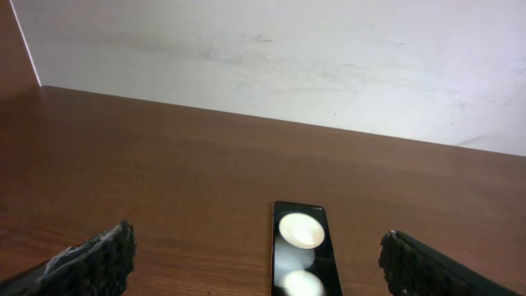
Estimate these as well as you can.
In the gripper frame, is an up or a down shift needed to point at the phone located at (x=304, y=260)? Down
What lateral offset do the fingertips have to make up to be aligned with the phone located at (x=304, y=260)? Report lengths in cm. Right 4.5 centimetres
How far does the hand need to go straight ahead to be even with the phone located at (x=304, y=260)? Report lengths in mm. 136 millimetres
